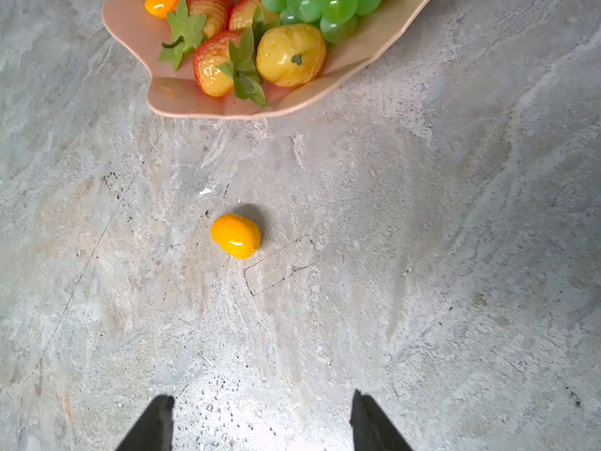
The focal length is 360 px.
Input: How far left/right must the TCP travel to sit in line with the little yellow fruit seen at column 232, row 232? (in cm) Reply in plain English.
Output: 1.6 centimetres left or so.
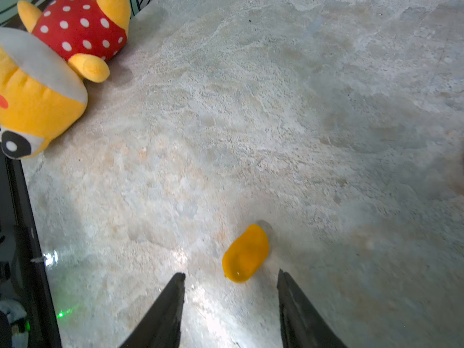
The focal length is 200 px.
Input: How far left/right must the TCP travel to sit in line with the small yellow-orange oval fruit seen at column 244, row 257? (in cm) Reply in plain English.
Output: 1.1 centimetres right or so.
